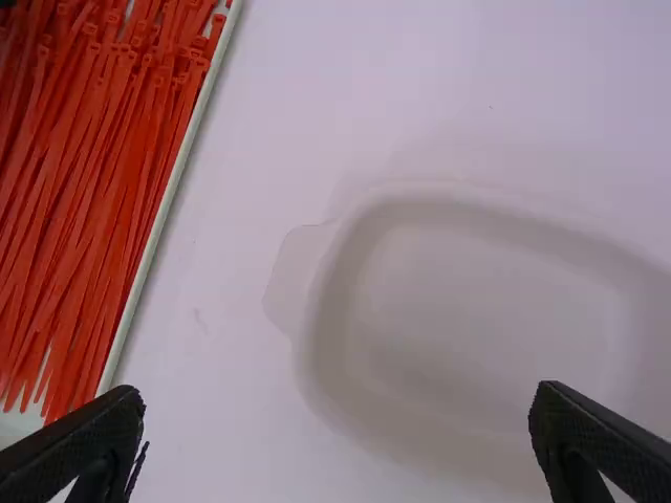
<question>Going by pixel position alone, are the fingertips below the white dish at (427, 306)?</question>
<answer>Yes.</answer>
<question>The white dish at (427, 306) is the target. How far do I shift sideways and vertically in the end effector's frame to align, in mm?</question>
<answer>Right by 52mm, down by 61mm.</answer>
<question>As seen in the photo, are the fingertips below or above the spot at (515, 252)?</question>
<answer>Below.</answer>
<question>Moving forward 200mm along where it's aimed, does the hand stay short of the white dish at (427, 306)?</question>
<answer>No.</answer>
